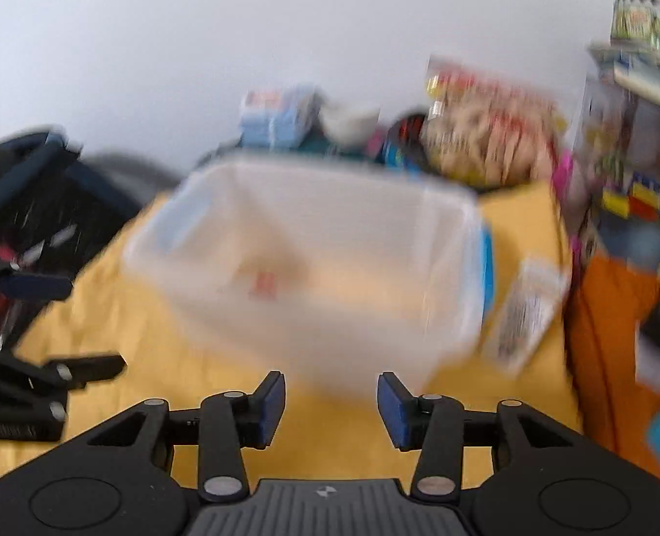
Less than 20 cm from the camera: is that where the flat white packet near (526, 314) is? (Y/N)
N

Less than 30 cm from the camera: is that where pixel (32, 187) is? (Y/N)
N

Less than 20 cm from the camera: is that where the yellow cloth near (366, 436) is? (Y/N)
N

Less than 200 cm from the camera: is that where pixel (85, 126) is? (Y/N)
Y

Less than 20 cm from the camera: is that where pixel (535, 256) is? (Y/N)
N

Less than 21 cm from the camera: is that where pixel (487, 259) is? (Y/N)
N

